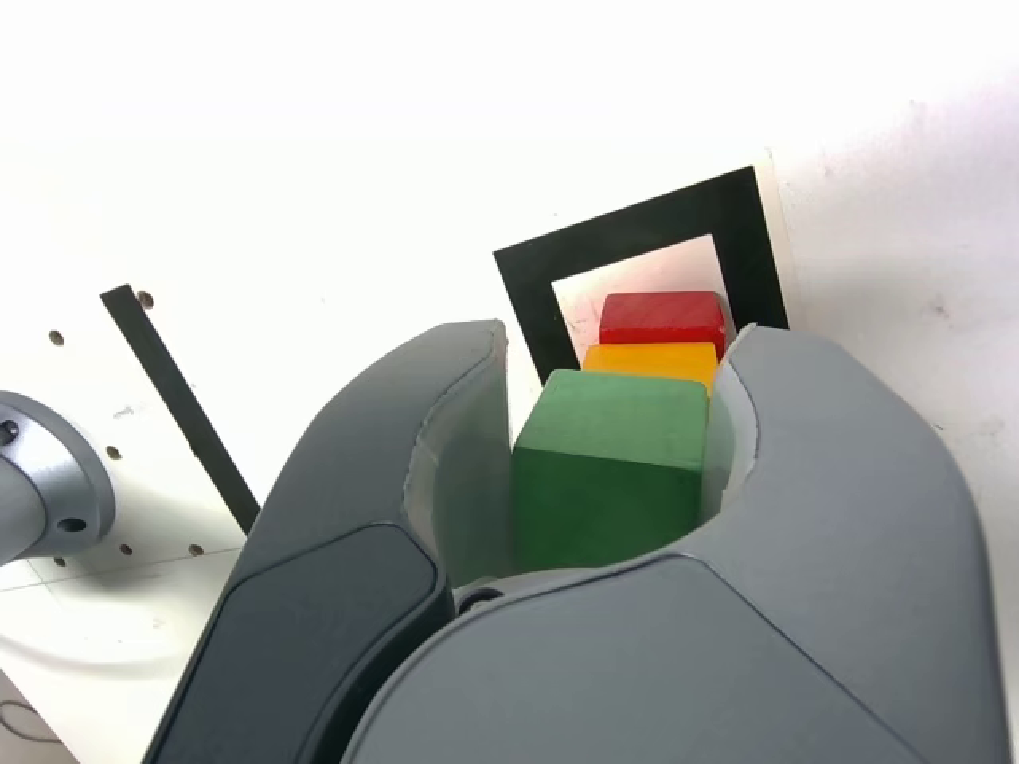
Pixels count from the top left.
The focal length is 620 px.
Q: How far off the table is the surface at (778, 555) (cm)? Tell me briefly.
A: Measured up from the table, the surface at (778, 555) is at 18.0 cm.
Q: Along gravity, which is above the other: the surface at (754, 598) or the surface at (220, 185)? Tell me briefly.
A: The one that's higher is the surface at (754, 598).
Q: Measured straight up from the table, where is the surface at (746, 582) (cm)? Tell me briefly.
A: Relative to the table, the height of the surface at (746, 582) is 18.4 cm.
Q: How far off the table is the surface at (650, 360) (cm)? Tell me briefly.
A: Relative to the table, the height of the surface at (650, 360) is 5.5 cm.
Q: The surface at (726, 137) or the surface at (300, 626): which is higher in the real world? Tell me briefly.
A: The one that's higher is the surface at (300, 626).
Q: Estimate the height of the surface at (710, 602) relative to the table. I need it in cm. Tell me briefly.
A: The surface at (710, 602) is 18.7 cm above the table.
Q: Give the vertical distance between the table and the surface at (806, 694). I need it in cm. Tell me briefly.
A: The surface at (806, 694) is 19.4 cm above the table.
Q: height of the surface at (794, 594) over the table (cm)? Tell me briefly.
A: Relative to the table, the height of the surface at (794, 594) is 18.5 cm.
